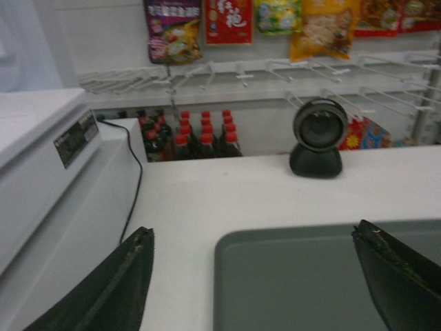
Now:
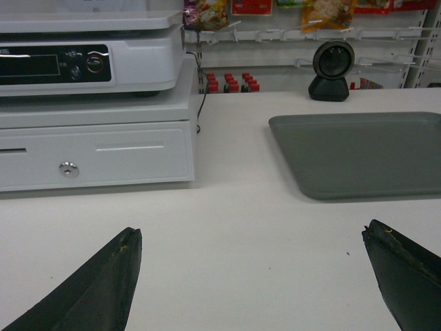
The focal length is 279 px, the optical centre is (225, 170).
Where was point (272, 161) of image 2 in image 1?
out of view
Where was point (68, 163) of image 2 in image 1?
out of view
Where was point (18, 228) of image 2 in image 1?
out of view
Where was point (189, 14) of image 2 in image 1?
[155, 46]
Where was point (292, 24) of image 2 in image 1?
[280, 51]
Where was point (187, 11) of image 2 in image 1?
[152, 43]
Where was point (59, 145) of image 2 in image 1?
out of view
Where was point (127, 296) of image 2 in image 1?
on the gripper
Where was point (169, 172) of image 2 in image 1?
out of view
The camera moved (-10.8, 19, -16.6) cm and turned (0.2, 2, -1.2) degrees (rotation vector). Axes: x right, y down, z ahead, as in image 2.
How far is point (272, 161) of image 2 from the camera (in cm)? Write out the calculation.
Match in image 1: out of view, so can't triangulate
Depth ~ 43.2 cm
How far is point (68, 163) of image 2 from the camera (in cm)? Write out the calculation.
Match in image 1: out of view, so can't triangulate
Depth ~ 32.8 cm
